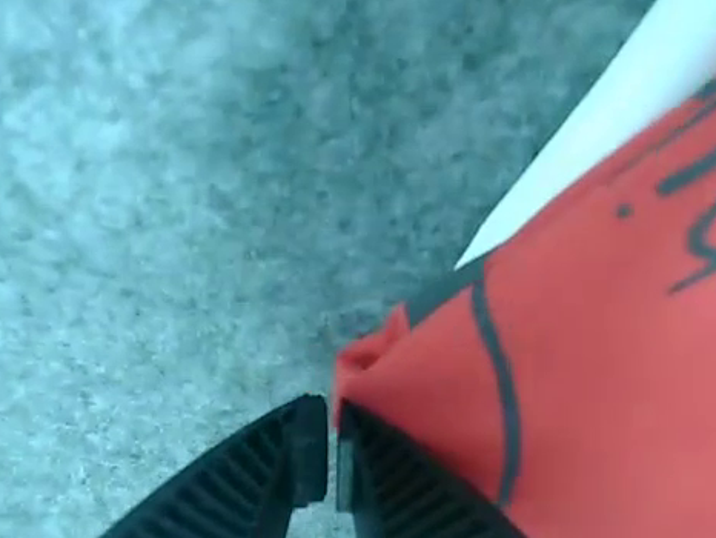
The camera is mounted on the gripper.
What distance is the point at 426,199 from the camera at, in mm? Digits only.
114
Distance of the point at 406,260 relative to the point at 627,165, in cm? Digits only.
3.8
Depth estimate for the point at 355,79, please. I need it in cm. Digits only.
10.8
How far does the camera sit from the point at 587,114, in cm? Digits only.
10.6
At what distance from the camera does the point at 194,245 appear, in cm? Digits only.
11.9
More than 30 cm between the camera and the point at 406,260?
no
